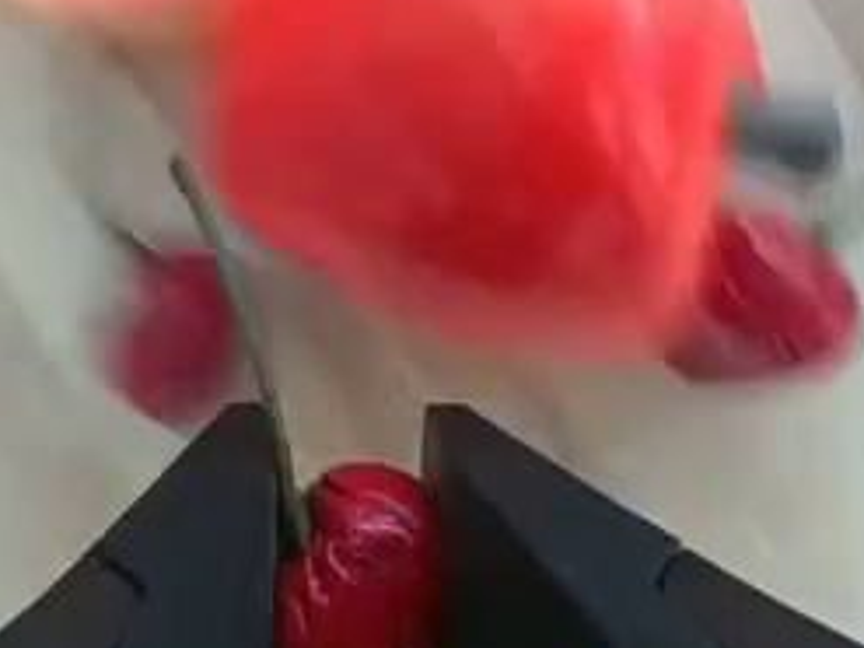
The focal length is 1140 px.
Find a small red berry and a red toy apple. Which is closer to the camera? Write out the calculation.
Small red berry: pixel (176, 348), depth ~ 14.5 cm
Red toy apple: pixel (487, 40), depth ~ 10.7 cm
Comparison: 10.7 < 14.5
Answer: red toy apple
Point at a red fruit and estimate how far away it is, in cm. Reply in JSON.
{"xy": [362, 583], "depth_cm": 8.8}
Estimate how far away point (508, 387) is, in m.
0.155
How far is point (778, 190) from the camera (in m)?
0.150
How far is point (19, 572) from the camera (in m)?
0.163
